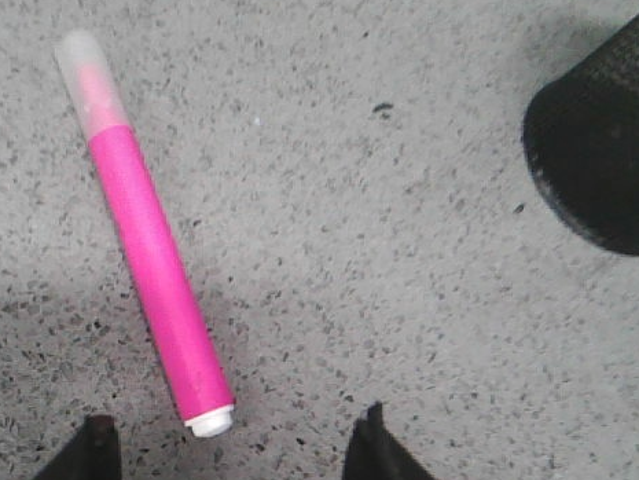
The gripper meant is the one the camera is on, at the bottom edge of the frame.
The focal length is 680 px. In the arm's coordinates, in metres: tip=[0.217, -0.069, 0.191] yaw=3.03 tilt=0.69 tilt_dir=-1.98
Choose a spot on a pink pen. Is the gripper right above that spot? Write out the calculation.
Pink pen: pixel (202, 394)
Where the gripper would land: (155, 472)
Gap right in the picture: about 0.010 m
Gap up in the picture: about 0.021 m
Picture right, in the arm's axes = (cos(yaw), sin(yaw)) = (cos(3.03), sin(3.03)) = (-0.994, 0.111)
Picture up, in the arm's axes = (-sin(yaw), cos(yaw)) = (-0.111, -0.994)
Move = gap right * picture right + gap up * picture up = 0.010 * (-0.994, 0.111) + 0.021 * (-0.111, -0.994) = (-0.012, -0.020) m
New position = tip + move = (0.217, -0.069) + (-0.012, -0.020) = (0.205, -0.089) m
Length of the move = sqrt((-0.012)^2 + (-0.020)^2) = 0.023 m
Lined up (within 0.02 m)? 0.023 >= 0.02, so no
